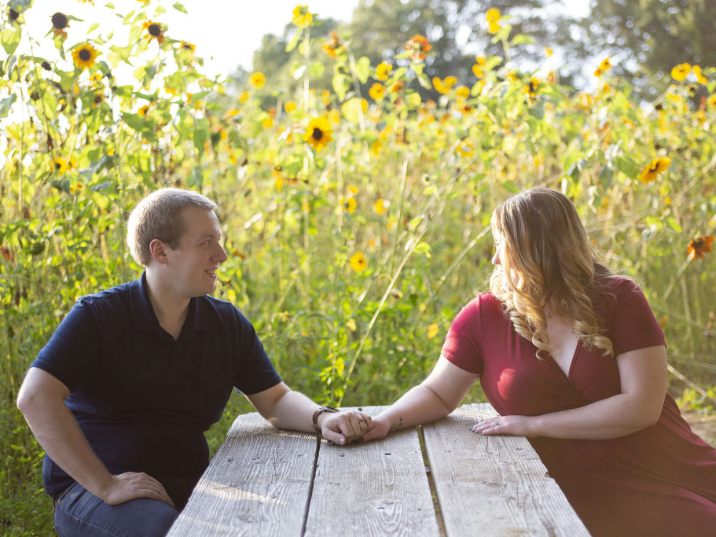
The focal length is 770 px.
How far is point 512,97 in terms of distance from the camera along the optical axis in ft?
9.47

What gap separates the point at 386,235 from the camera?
3955 mm

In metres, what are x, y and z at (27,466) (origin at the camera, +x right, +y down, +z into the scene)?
(-1.12, 0.67, 2.64)

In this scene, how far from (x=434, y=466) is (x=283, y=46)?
2499 cm

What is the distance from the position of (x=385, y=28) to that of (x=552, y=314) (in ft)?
75.0

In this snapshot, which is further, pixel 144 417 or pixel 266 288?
pixel 266 288

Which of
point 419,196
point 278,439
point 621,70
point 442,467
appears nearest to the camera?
point 442,467

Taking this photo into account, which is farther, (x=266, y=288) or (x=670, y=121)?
(x=670, y=121)

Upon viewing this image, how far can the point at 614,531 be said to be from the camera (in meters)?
1.80

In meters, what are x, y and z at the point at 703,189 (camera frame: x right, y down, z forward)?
(1.97, -0.45, 4.36)

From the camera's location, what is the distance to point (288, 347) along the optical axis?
3.51 metres

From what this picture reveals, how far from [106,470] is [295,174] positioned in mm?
1609

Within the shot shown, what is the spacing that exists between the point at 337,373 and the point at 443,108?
3.27 metres

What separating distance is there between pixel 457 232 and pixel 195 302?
2.70 meters

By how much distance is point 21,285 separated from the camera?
97.8 inches

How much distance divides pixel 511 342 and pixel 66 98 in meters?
1.70

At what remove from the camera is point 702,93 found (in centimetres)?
1373

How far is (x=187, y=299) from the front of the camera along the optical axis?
1.97 m

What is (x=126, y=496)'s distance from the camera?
1680 mm

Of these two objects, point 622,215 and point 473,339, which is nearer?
point 473,339

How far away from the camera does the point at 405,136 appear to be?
3.65 m

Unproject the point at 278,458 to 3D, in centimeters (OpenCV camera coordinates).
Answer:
(-18, 43, 173)

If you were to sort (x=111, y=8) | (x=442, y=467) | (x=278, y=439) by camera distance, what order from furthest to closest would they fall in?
1. (x=111, y=8)
2. (x=278, y=439)
3. (x=442, y=467)
